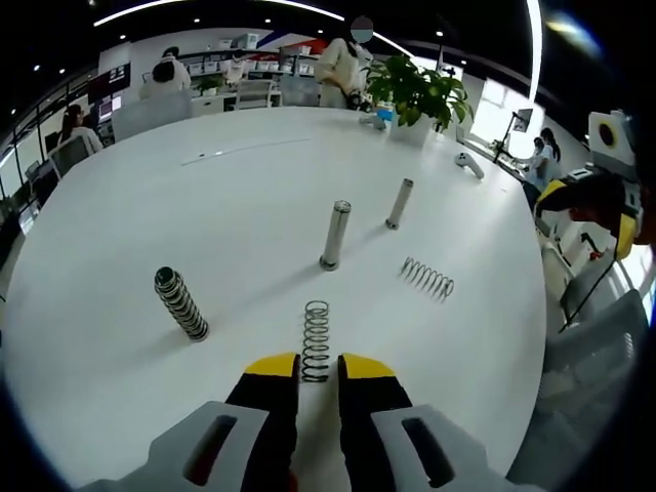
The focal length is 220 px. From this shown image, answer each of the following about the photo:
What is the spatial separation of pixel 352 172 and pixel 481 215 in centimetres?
26.1

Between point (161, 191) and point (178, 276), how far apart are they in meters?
0.236

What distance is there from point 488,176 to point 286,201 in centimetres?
87.1

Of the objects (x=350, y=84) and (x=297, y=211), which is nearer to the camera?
(x=297, y=211)

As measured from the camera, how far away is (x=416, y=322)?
5.95 inches

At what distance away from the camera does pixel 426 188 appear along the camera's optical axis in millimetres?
352

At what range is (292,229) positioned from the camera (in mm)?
209

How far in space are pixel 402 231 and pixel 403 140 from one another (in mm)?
573

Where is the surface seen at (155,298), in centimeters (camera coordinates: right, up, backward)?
(-12.9, -3.3, -12.9)

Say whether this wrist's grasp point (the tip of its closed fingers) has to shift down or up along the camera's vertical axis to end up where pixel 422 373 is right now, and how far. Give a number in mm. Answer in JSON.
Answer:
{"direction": "down", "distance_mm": 22}

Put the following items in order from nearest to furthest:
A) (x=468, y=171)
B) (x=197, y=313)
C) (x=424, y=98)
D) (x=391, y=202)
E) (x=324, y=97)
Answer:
(x=197, y=313)
(x=391, y=202)
(x=424, y=98)
(x=468, y=171)
(x=324, y=97)

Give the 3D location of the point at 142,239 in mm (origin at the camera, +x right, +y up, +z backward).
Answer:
(-186, 17, -168)

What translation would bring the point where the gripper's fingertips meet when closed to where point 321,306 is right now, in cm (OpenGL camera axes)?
(-0.4, 2.2, -3.6)

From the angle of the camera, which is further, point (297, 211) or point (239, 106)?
point (239, 106)

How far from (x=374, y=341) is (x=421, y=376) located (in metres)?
0.043

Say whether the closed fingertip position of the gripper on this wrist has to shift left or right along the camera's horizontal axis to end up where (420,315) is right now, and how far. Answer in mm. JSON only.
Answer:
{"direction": "right", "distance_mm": 76}

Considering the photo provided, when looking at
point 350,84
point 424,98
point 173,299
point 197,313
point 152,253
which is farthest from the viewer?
point 350,84

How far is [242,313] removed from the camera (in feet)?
0.451

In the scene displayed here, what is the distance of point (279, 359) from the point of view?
94 millimetres

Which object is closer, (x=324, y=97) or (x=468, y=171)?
(x=468, y=171)

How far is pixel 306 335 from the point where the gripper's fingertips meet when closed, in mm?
24

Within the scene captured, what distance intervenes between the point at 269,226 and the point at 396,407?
185mm

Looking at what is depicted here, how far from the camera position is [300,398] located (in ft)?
0.342

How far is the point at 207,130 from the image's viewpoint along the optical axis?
1.579 ft

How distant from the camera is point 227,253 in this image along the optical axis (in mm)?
174

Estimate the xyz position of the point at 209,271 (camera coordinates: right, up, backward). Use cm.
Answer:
(-9.0, -1.2, -15.8)

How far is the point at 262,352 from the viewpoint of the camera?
12.1 centimetres
